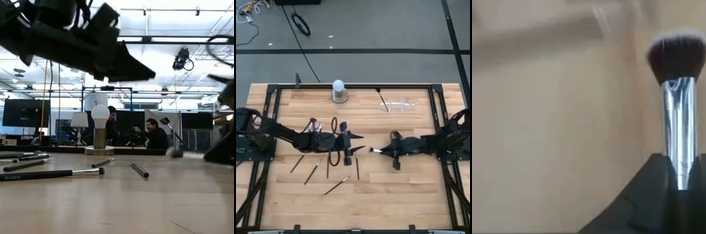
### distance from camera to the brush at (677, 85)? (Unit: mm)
113mm

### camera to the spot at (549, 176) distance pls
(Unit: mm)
152mm

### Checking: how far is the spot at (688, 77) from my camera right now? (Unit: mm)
114mm

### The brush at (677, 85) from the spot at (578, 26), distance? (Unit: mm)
135mm

